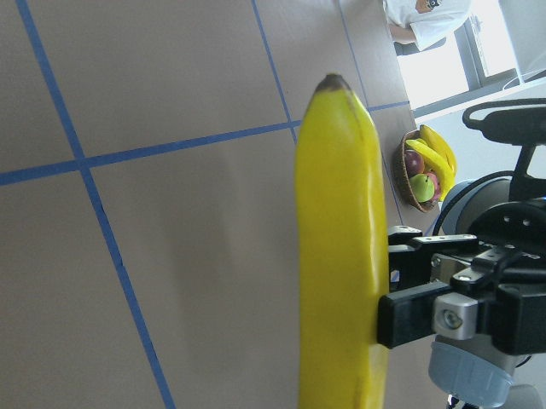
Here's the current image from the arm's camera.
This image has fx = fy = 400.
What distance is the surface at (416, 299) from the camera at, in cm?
16.2
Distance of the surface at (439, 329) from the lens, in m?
0.162
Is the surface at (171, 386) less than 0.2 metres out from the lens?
No
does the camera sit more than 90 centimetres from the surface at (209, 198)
No
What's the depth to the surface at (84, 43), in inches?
15.7
